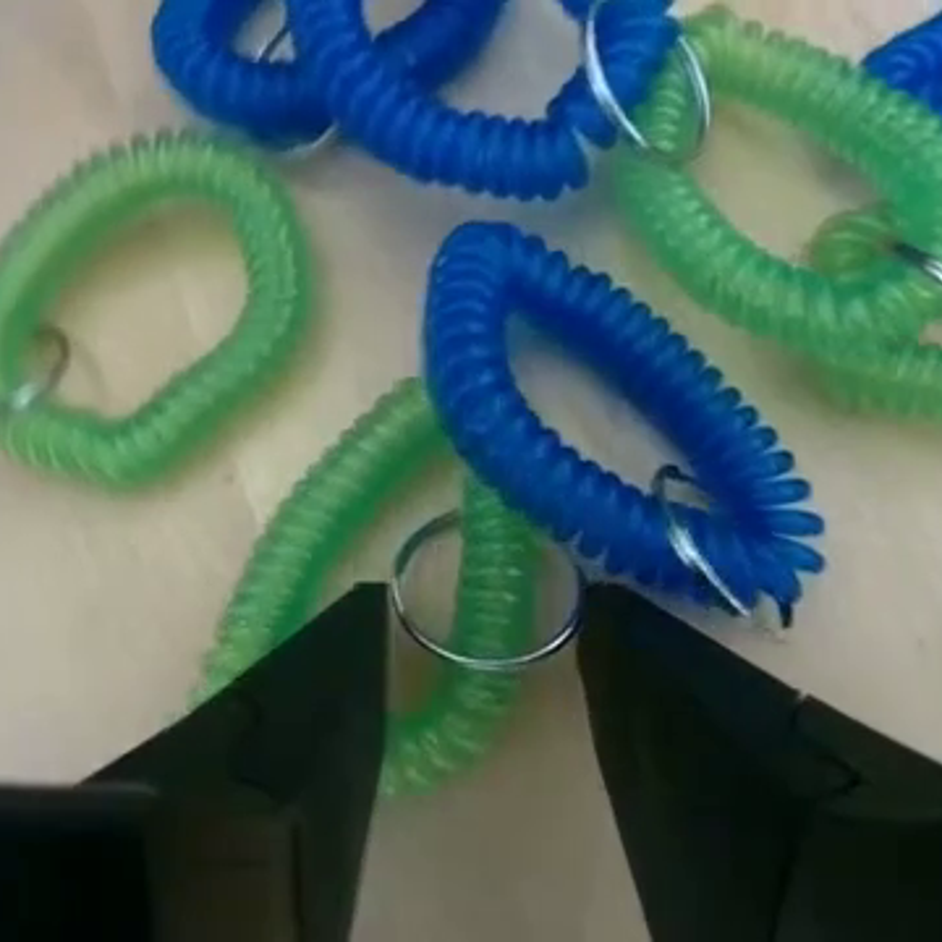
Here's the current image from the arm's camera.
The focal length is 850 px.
Would a gripper nudging the green coil at pixel [320, 561] straight to the image's vertical midline push it right or left?
Right
If someone meant to list the blue coil at pixel [605, 422] and the green coil at pixel [320, 561] from right to left but mistakenly went left to right, which would they name first, the green coil at pixel [320, 561] or the blue coil at pixel [605, 422]?
The green coil
